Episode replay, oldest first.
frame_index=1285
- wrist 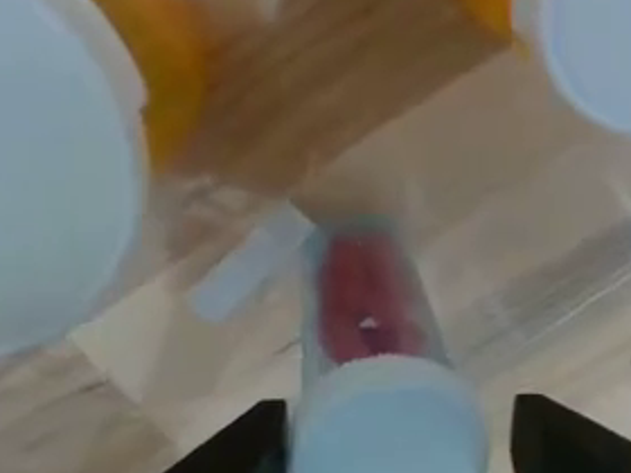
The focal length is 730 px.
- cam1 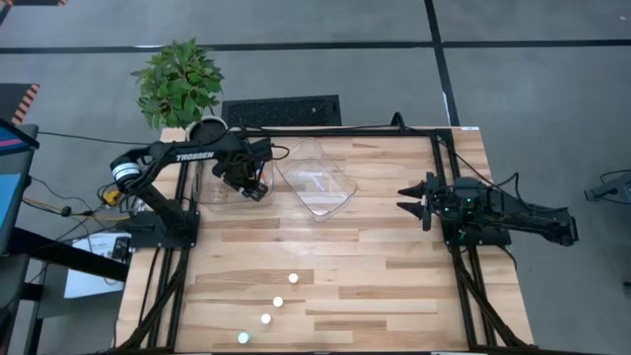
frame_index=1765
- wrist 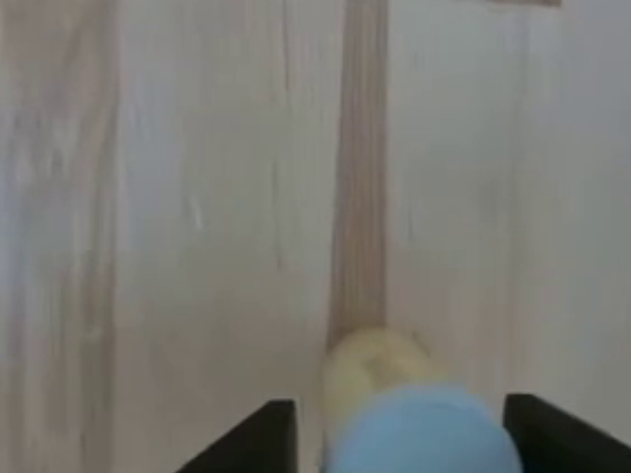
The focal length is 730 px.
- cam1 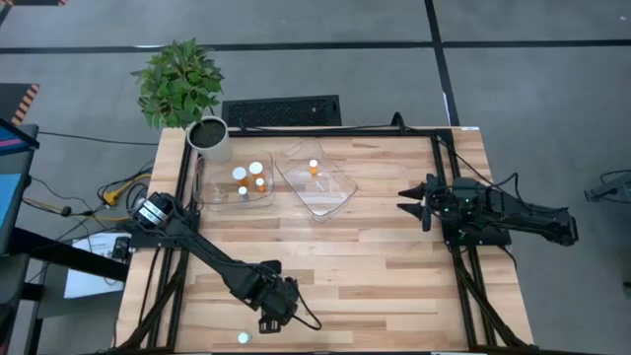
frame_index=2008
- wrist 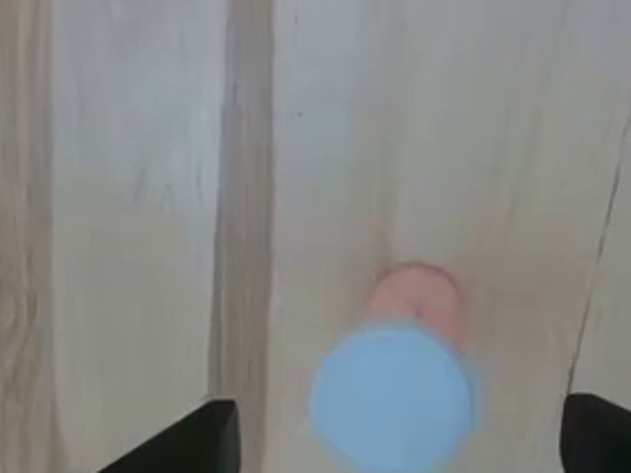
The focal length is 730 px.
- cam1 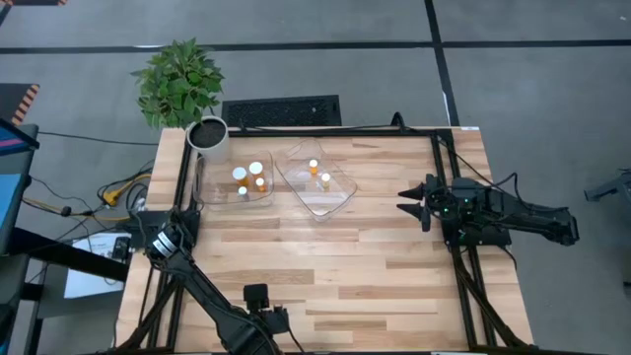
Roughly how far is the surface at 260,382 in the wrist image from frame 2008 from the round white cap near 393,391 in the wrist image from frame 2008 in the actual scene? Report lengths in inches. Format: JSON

{"result_in": 3.2}

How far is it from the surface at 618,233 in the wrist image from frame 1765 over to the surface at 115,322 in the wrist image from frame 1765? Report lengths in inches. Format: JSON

{"result_in": 4.3}

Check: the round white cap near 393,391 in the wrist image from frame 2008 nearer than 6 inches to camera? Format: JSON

{"result": true}

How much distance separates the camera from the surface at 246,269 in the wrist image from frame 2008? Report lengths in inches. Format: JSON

{"result_in": 7.3}

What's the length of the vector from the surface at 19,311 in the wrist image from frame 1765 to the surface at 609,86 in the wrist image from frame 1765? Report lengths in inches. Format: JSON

{"result_in": 5.2}

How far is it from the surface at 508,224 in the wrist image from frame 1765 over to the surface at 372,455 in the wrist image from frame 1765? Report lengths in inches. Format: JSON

{"result_in": 3.0}

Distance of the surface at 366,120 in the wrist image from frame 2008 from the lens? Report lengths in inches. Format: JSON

{"result_in": 6.8}

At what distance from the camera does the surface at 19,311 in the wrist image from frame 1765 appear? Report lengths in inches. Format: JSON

{"result_in": 5.9}

